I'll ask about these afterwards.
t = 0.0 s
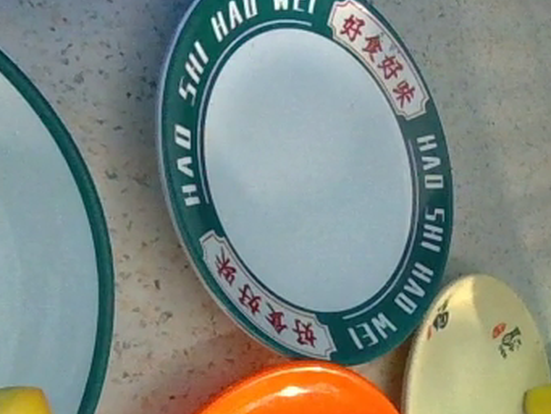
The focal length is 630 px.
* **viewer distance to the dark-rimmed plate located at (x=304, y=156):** 0.29 meters
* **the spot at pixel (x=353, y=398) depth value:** 0.26 meters
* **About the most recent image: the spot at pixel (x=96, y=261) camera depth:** 0.20 meters
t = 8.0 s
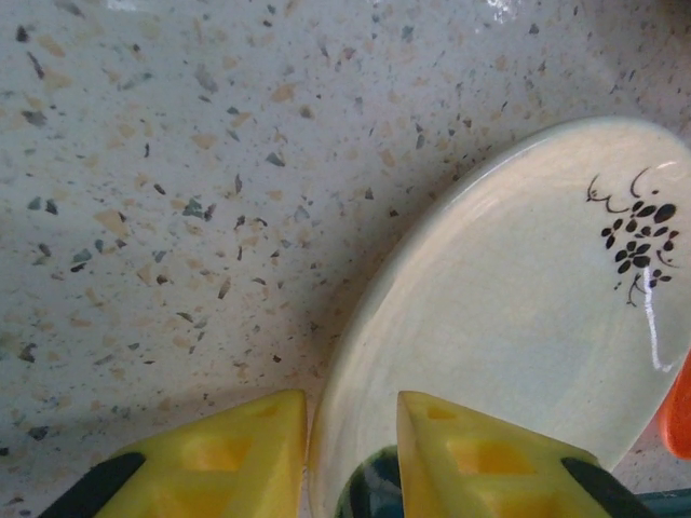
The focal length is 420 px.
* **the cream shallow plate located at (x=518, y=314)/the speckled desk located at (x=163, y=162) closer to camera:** the speckled desk
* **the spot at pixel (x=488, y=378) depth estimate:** 0.14 meters
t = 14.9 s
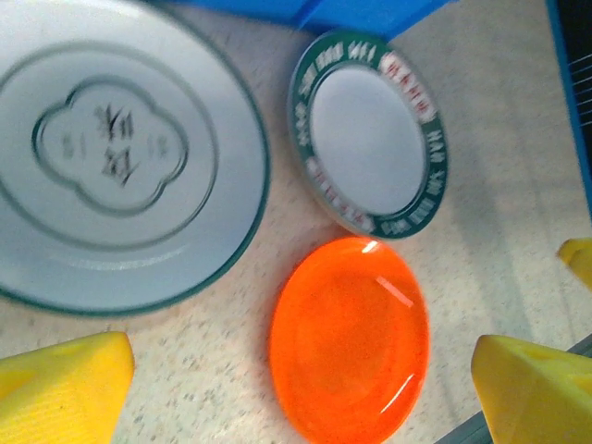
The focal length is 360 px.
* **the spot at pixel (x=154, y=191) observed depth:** 0.21 meters
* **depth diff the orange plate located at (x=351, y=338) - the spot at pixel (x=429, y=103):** -0.07 meters
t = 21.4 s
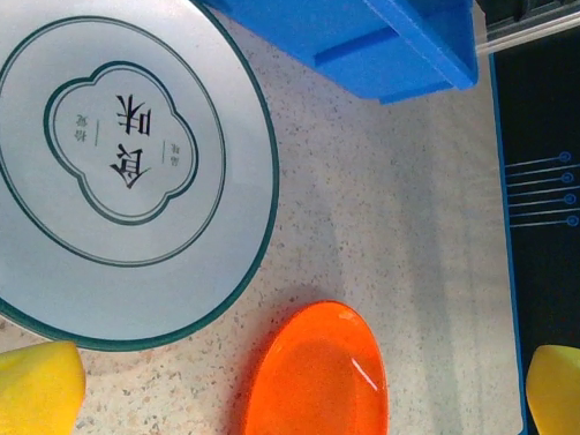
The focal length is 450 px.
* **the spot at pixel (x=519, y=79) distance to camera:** 0.80 meters
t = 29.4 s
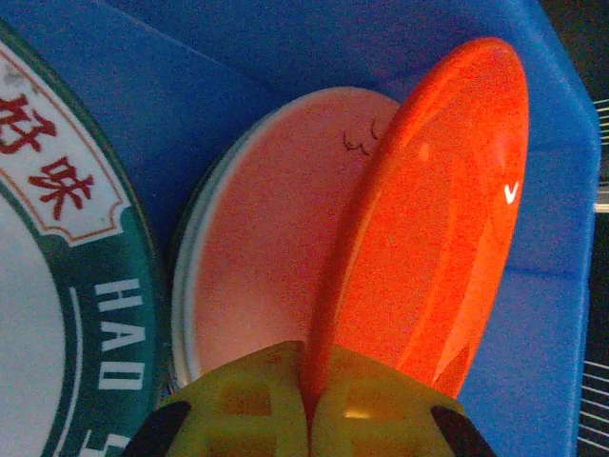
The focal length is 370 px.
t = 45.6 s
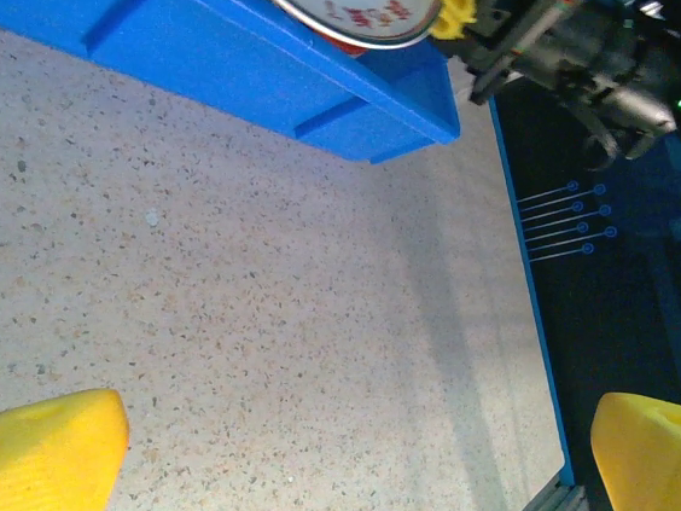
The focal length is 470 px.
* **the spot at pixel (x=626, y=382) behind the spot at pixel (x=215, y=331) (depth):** 0.44 meters
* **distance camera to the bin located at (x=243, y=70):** 0.26 meters
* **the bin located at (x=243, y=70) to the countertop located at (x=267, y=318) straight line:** 0.15 meters
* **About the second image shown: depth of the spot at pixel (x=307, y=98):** 0.08 meters
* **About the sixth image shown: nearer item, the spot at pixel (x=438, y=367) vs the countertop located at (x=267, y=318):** the countertop located at (x=267, y=318)
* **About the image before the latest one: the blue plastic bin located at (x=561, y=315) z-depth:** 0.17 meters
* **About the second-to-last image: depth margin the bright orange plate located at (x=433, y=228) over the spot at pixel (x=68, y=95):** 0.06 meters
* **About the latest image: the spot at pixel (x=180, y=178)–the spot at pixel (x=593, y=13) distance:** 0.25 meters
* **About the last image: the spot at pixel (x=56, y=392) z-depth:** 0.20 meters
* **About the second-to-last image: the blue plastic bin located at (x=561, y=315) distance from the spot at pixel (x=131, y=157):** 0.19 meters
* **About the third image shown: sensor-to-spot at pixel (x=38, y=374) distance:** 0.07 meters
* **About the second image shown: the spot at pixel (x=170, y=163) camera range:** 0.07 meters
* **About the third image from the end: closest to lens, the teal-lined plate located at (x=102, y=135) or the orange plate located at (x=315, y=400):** the teal-lined plate
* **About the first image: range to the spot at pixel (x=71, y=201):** 0.20 meters
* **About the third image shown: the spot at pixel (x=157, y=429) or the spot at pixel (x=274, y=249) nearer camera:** the spot at pixel (x=157, y=429)
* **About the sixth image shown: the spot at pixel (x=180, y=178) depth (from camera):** 0.27 meters
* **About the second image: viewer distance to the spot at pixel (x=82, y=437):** 0.09 meters
